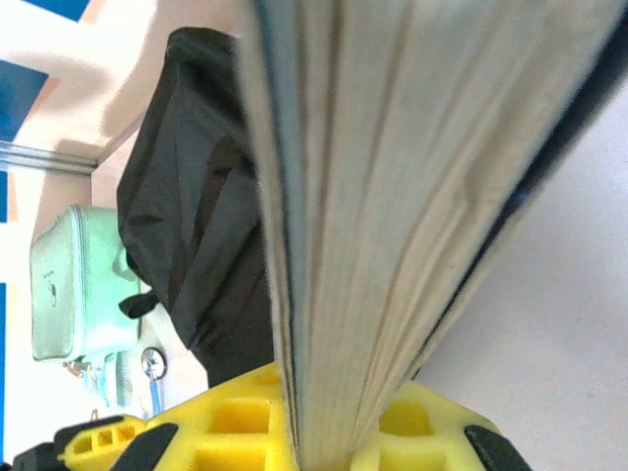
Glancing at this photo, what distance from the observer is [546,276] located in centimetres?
23.0

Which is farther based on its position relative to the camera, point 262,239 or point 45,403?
point 45,403

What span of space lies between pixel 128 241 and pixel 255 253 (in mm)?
204

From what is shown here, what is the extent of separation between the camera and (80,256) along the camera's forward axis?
21.85 inches

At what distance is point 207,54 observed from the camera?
0.35 metres

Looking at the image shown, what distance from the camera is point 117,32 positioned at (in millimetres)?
480

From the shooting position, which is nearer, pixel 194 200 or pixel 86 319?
pixel 194 200

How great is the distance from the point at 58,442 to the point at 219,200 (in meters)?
0.21

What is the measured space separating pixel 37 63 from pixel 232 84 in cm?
35.4

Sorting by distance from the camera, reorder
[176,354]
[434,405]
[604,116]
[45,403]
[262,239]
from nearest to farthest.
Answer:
[434,405] < [604,116] < [262,239] < [176,354] < [45,403]

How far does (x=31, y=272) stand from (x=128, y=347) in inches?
10.72

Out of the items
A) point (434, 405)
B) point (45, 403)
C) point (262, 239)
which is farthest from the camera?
point (45, 403)

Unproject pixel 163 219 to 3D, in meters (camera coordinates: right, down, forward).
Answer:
(-0.163, -0.017, 0.428)

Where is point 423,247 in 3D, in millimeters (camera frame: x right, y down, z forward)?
(15, 2, 53)

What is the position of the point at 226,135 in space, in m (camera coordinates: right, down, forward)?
(-0.079, -0.089, 0.354)

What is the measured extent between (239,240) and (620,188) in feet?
0.90

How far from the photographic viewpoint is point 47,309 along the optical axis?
64.6cm

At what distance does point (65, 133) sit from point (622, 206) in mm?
795

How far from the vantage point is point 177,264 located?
0.42m

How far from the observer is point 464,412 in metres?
0.07

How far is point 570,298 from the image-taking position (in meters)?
0.22

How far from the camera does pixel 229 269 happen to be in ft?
1.22

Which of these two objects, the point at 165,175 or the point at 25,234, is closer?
the point at 165,175
